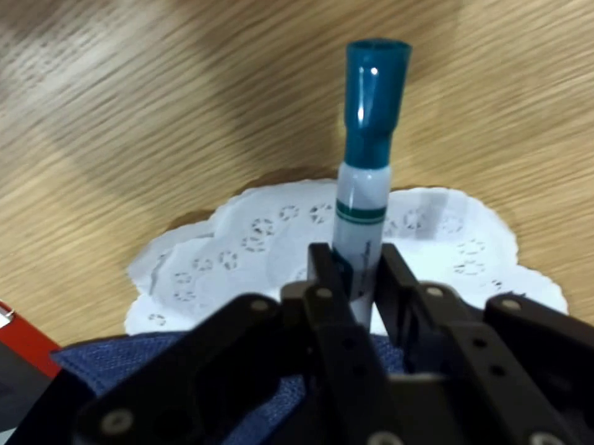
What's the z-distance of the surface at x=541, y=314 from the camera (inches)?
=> about 4.7 inches
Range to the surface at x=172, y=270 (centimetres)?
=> about 26.3 centimetres
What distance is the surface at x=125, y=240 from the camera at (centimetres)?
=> about 25.6 centimetres
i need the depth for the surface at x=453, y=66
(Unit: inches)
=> about 7.4 inches
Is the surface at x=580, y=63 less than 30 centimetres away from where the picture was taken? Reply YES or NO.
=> YES
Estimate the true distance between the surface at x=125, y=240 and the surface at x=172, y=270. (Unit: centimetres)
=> about 3.2 centimetres
